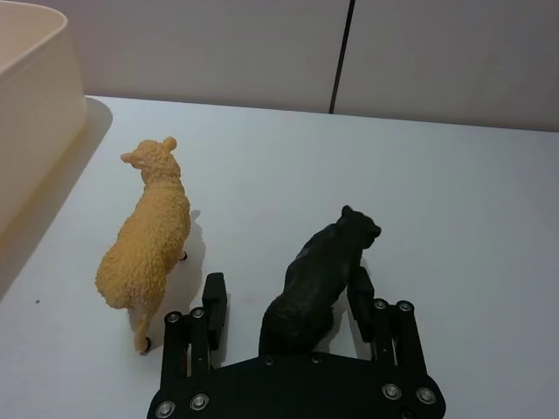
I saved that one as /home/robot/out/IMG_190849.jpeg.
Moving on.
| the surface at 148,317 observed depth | 14.7 cm |
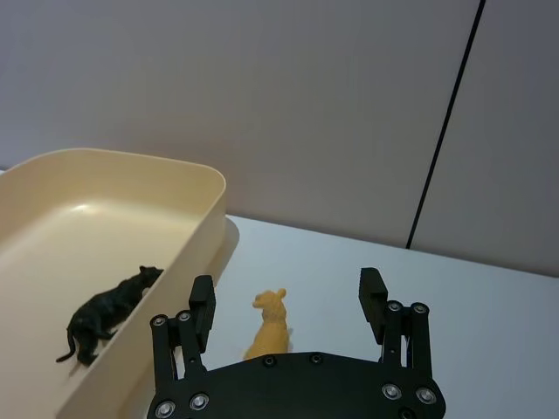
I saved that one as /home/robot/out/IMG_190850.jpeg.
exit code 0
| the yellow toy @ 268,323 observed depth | 26.0 cm |
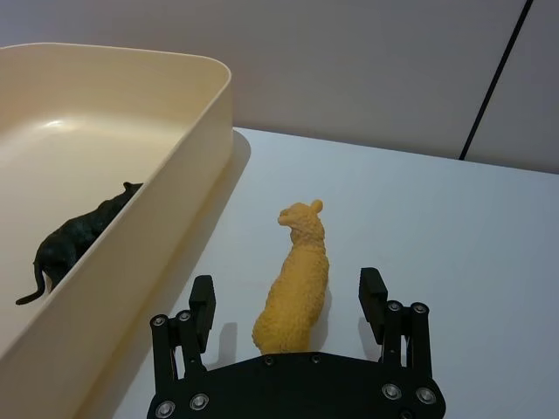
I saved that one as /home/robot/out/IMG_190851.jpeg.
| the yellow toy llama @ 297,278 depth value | 17.2 cm |
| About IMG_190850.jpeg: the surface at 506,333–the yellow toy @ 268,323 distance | 24.3 cm |
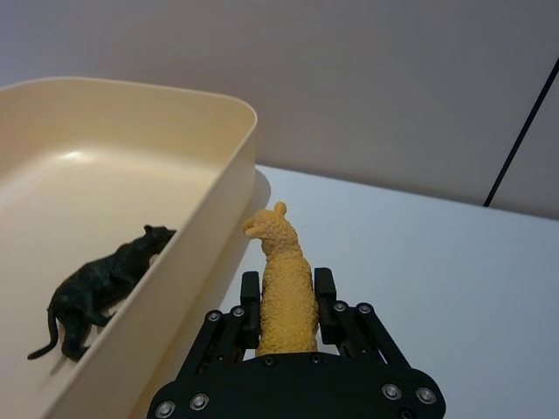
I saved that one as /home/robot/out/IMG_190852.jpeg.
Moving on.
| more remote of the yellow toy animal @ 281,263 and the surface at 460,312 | the surface at 460,312 |
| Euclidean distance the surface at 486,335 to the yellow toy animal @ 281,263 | 16.7 cm |
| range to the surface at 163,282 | 17.2 cm |
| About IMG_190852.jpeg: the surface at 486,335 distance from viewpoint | 23.2 cm |
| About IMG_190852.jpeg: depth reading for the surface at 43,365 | 21.0 cm |
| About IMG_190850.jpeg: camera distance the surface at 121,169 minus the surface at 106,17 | 6.2 cm |
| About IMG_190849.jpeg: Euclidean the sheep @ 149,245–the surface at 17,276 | 10.1 cm |
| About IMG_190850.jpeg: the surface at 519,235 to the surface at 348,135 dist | 23.2 cm |
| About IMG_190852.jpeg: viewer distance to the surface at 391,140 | 32.8 cm |
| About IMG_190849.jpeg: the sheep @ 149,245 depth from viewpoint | 14.2 cm |
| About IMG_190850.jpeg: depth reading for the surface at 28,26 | 40.0 cm |
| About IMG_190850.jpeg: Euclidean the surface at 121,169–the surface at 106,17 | 17.2 cm |
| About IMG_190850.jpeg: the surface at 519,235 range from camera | 39.6 cm |
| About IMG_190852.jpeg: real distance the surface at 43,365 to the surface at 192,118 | 22.7 cm |
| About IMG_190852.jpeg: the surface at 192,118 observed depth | 32.8 cm |
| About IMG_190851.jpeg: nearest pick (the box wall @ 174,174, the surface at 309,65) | the box wall @ 174,174 |
